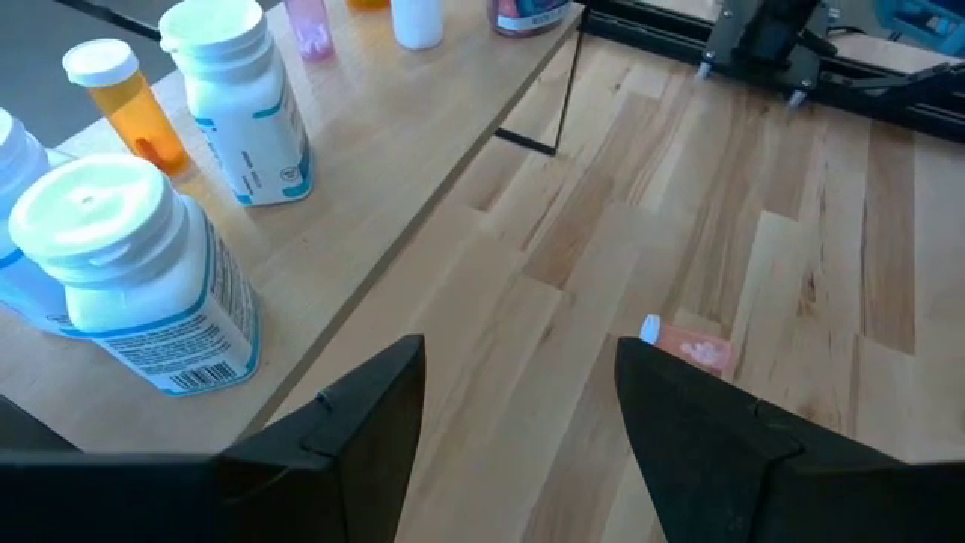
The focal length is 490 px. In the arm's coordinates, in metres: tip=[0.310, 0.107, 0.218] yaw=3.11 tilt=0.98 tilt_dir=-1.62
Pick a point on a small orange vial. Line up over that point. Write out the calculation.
Small orange vial: at (98, 61)
Spot straight below the gripper: (491, 532)
Gap right in the image ≈ -0.178 m
Gap up in the image ≈ 0.147 m
Image right, in the arm's axes = (cos(yaw), sin(yaw)) = (cos(3.11), sin(3.11)) = (-1.000, 0.032)
Image up, in the arm's axes = (-sin(yaw), cos(yaw)) = (-0.032, -1.000)
Move = gap right × image right + gap up × image up = -0.178 × (-1.000, 0.032) + 0.147 × (-0.032, -1.000) = (0.173, -0.153) m
New position = tip + move = (0.310, 0.107) + (0.173, -0.153) = (0.483, -0.046) m
Distance to move = √(0.173² + (-0.153)²) = 0.231 m
Lined up before the move (within 0.02 m)? 0.231 ≥ 0.02, so no
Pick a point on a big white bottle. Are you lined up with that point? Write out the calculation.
Big white bottle: at (216, 35)
Spot straight below the gripper: (491, 532)
Gap right in the image ≈ -0.111 m
Gap up in the image ≈ 0.129 m
Image right, in the arm's axes = (cos(yaw), sin(yaw)) = (cos(3.11), sin(3.11)) = (-1.000, 0.032)
Image up, in the arm's axes = (-sin(yaw), cos(yaw)) = (-0.032, -1.000)
Move = gap right × image right + gap up × image up = -0.111 × (-1.000, 0.032) + 0.129 × (-0.032, -1.000) = (0.107, -0.133) m
New position = tip + move = (0.310, 0.107) + (0.107, -0.133) = (0.417, -0.026) m
Distance to move = √(0.107² + (-0.133)²) = 0.171 m
Lined up (within 0.02 m)? 0.171 ≥ 0.02, so no
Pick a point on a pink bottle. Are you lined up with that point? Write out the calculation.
Pink bottle: at (312, 30)
Spot straight below the gripper: (491, 532)
Gap right in the image ≈ -0.118 m
Gap up in the image ≈ 0.251 m
Image right, in the arm's axes = (cos(yaw), sin(yaw)) = (cos(3.11), sin(3.11)) = (-1.000, 0.032)
Image up, in the arm's axes = (-sin(yaw), cos(yaw)) = (-0.032, -1.000)
Move = gap right × image right + gap up × image up = -0.118 × (-1.000, 0.032) + 0.251 × (-0.032, -1.000) = (0.110, -0.255) m
New position = tip + move = (0.310, 0.107) + (0.110, -0.255) = (0.420, -0.148) m
Distance to move = √(0.110² + (-0.255)²) = 0.278 m
Lined up (within 0.02 m)? 0.278 ≥ 0.02, so no
